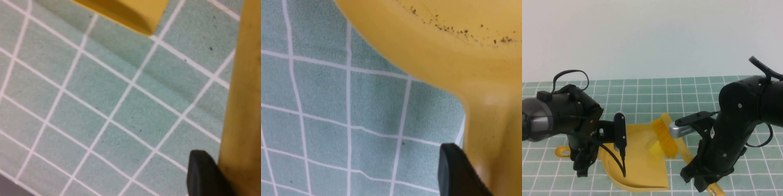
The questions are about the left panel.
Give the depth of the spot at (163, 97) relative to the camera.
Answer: approx. 19.5 cm
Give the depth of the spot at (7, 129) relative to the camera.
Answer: approx. 24.6 cm
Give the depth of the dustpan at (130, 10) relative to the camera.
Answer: approx. 17.8 cm
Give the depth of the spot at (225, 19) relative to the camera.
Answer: approx. 16.6 cm
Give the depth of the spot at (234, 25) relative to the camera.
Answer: approx. 16.6 cm
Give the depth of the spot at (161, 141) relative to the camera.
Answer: approx. 21.1 cm
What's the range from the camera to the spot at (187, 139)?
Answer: approx. 20.4 cm
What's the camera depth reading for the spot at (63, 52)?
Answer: approx. 20.1 cm
